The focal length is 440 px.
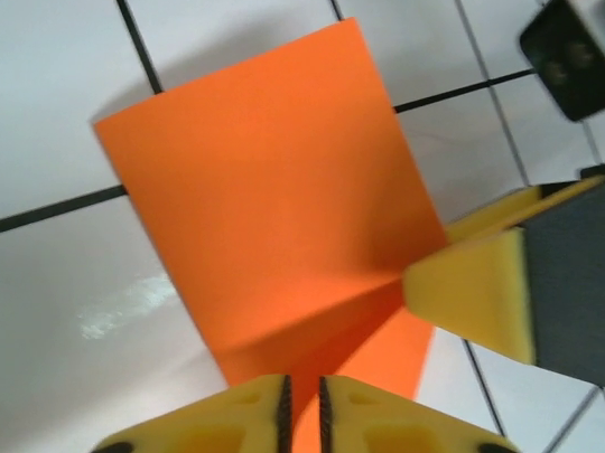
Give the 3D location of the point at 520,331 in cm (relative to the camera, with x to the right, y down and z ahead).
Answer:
(5.5, 2.7, 11.2)

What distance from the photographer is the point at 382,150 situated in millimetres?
158

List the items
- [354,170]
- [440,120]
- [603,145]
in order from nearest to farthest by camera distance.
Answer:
[354,170] → [440,120] → [603,145]

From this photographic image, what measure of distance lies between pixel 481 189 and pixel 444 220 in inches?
1.51

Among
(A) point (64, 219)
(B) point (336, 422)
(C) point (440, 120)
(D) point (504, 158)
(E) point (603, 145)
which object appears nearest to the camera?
(B) point (336, 422)

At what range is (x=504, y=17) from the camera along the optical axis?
29.3 cm

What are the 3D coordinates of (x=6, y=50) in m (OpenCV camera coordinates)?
(-0.091, -0.054, 0.135)

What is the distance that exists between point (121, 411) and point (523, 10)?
342mm

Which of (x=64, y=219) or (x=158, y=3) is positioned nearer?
(x=64, y=219)

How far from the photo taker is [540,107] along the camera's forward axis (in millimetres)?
297

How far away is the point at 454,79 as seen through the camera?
0.25 meters

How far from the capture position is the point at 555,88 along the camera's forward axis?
0.17 m

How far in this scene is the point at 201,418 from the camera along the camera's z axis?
0.07 meters

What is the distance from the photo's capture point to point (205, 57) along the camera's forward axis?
6.73 inches

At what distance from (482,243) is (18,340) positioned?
13.2 cm

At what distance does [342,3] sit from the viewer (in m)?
0.22

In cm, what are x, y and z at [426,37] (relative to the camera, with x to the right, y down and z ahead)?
(6.8, -10.4, 24.5)

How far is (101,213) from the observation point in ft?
0.46

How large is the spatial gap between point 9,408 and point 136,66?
4.53 inches

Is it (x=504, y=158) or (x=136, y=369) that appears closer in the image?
(x=136, y=369)

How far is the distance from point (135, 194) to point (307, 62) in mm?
73
